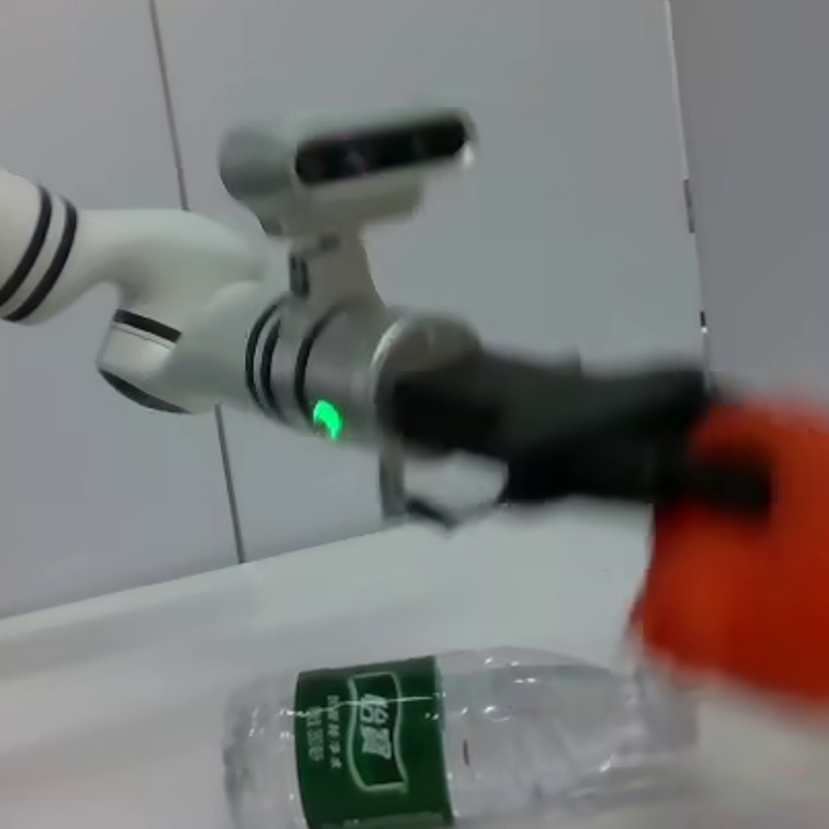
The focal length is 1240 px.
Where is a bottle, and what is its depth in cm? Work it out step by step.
Pixel: (460, 739)
Edges: (225, 769), (691, 709)
Size in the image = sqrt((691 - 225)^2 + (769 - 709)^2) = 470 px
Real size: about 18.0 cm
Depth = focal length * real size / size in the image = 1240 * 18.0 / 470 = 47.5 cm
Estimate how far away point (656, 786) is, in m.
0.488
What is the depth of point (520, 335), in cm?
98.3
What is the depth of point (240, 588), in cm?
83.7
